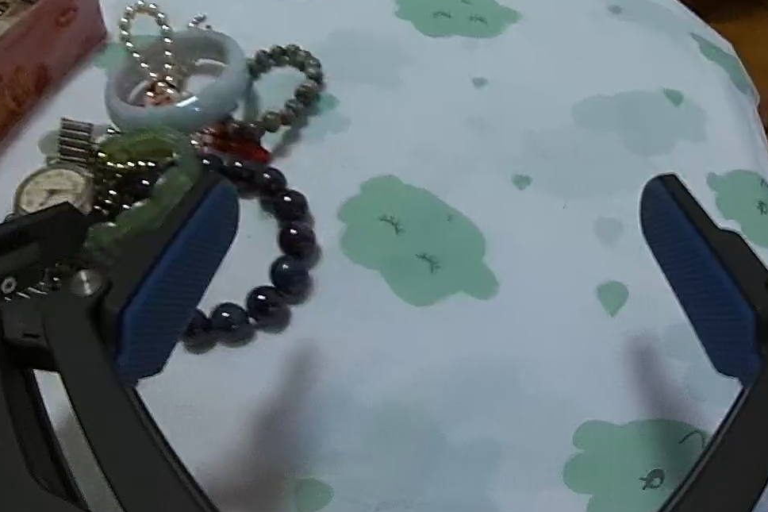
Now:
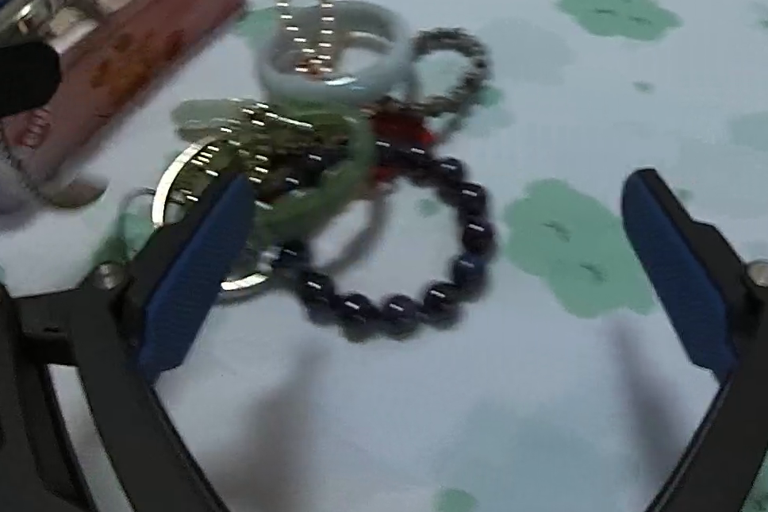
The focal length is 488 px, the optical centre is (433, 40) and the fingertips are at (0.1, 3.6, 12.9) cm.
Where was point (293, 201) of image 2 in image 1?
[131, 220]
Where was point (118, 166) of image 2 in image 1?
out of view
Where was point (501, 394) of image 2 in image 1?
[348, 386]
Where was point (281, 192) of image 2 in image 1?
[120, 212]
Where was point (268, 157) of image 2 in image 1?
[115, 181]
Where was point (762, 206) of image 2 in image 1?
[614, 183]
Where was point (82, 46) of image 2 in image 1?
out of view
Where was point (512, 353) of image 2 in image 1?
[348, 347]
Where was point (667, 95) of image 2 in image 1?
[504, 87]
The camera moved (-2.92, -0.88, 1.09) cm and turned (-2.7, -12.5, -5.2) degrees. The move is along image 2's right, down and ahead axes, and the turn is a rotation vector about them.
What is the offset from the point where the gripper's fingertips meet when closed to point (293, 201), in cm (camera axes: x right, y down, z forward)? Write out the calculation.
Same point in image 1: (131, 220)
Lens distortion: too large to triangulate
Depth by eye ≈ 14.5 cm
Right of the camera ≈ -4.5 cm
Down from the camera ≈ 5.1 cm
From the fingertips = (right, down, depth) - fingertips = (-4.5, 5.1, 14.5) - (0.1, 3.6, 12.9) = (-4.6, 1.5, 1.6) cm
Would the fingertips close on that exact spot? no
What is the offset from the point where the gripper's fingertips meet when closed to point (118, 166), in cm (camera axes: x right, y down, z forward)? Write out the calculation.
Same point in image 1: out of view, so can't triangulate
Depth by eye ≈ 18.4 cm
Right of the camera ≈ -14.4 cm
Down from the camera ≈ 5.8 cm
From the fingertips = (right, down, depth) - fingertips = (-14.4, 5.8, 18.4) - (0.1, 3.6, 12.9) = (-14.5, 2.2, 5.5) cm
Would the fingertips close on that exact spot? no
